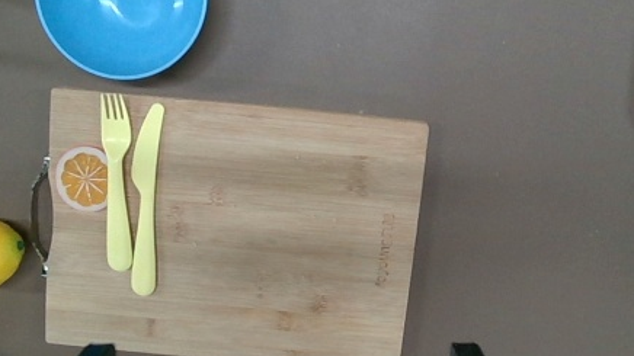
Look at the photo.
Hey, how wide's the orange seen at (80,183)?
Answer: 4.5 centimeters
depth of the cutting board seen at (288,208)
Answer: 49.8 centimeters
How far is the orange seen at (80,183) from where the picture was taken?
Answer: 48.9 centimeters
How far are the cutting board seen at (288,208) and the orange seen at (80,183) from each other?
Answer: 18.2 centimeters
